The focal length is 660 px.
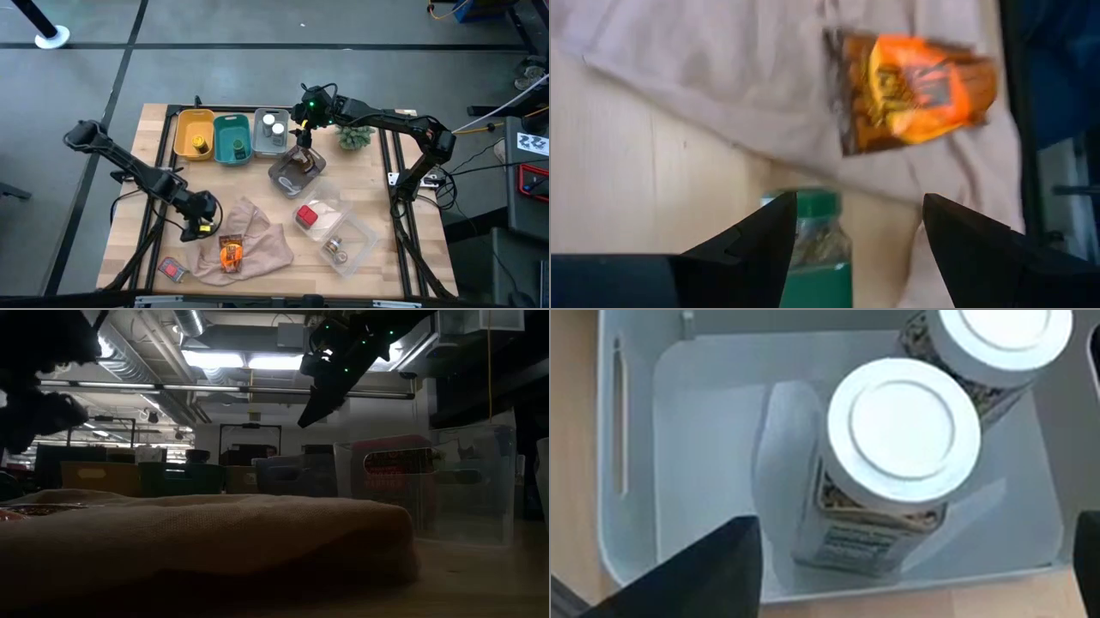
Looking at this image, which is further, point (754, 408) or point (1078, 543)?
point (754, 408)

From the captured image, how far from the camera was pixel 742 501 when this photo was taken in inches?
11.15

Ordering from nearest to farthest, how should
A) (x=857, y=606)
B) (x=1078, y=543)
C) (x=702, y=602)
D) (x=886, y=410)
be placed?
(x=702, y=602), (x=1078, y=543), (x=886, y=410), (x=857, y=606)

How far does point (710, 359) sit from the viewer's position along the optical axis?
30.1 cm

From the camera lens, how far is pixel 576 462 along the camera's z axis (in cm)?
28.2

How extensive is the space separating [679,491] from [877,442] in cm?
12.6

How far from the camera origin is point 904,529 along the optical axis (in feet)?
0.685

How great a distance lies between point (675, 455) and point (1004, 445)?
5.91 inches

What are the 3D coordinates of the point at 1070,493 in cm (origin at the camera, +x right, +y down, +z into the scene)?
(11.0, 1.3, 28.8)

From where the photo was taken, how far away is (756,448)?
0.957 ft

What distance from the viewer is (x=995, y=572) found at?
0.930ft

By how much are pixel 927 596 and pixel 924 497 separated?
113mm

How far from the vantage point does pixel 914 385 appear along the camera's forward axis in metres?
0.189

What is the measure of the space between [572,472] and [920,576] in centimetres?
15.4

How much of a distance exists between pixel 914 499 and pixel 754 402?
0.137 meters

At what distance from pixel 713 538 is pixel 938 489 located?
96mm

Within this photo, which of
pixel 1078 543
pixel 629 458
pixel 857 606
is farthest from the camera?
pixel 857 606

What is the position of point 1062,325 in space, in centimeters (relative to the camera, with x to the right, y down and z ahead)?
(7.5, -4.4, 20.2)

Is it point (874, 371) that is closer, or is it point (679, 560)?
point (679, 560)

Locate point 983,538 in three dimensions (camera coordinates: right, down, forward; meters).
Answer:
(0.070, 0.033, 0.288)

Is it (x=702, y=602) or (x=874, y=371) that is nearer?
(x=702, y=602)

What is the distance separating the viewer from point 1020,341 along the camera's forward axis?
198 mm

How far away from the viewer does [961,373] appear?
0.675 ft
